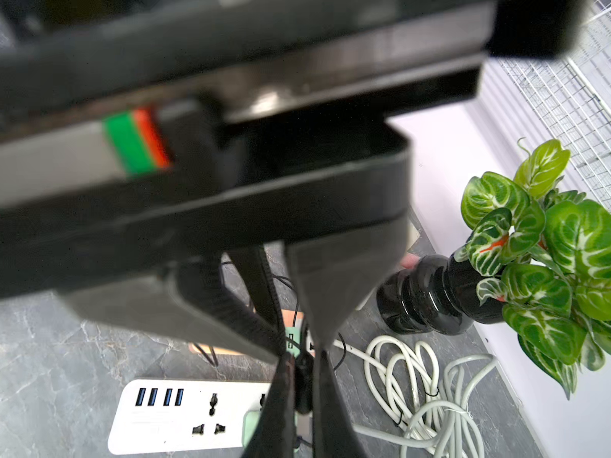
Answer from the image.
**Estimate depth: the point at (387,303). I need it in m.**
0.404 meters

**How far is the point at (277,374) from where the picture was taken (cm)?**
8.6 centimeters

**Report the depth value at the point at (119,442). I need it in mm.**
209 millimeters

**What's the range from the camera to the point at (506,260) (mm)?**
229 millimeters

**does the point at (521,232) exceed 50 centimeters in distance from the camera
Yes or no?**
No

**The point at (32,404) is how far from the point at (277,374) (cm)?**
27.1 centimeters

